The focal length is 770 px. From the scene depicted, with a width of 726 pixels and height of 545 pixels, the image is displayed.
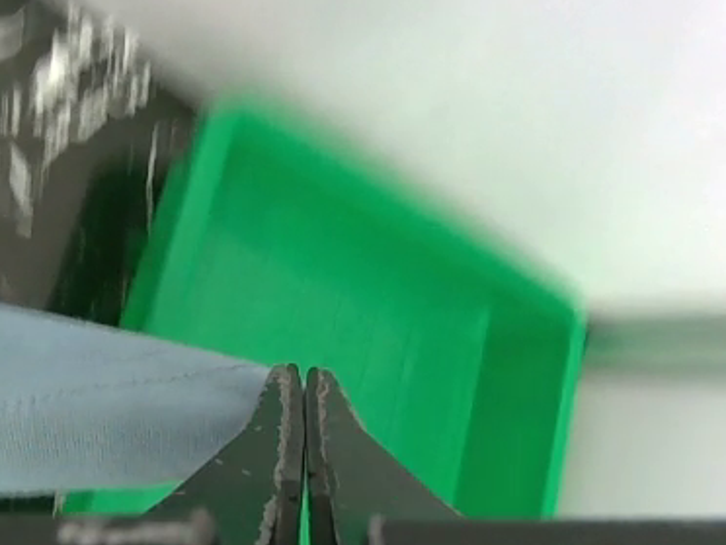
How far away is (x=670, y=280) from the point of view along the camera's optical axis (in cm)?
39.9

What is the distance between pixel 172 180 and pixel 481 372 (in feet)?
0.74

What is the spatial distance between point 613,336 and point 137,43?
0.979 feet

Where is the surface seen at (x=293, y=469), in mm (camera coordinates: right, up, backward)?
(-9, -24, -93)

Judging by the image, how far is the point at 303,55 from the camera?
0.32 metres

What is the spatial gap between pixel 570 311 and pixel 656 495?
0.10 meters

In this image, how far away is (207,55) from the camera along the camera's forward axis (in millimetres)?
331

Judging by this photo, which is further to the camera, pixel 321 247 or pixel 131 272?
pixel 321 247

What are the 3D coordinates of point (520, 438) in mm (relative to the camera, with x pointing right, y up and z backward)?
(85, -91, -423)

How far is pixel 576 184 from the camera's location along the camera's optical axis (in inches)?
13.60

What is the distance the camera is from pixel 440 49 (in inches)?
11.40

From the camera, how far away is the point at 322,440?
0.340 ft

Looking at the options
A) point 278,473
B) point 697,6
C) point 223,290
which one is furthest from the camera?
point 223,290

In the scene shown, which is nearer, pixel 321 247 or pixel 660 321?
pixel 321 247

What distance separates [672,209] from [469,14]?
13.8 cm

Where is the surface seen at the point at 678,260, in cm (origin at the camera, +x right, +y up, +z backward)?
(15.2, 0.6, -37.9)

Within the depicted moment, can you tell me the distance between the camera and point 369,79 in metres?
0.32

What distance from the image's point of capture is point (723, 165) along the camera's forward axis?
0.998ft

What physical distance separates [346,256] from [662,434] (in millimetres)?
190

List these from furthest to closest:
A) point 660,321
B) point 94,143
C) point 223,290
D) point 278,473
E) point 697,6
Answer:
point 660,321
point 223,290
point 94,143
point 697,6
point 278,473

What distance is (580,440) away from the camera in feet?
1.45

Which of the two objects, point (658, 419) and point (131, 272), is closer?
point (131, 272)

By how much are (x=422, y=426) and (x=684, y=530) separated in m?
0.40
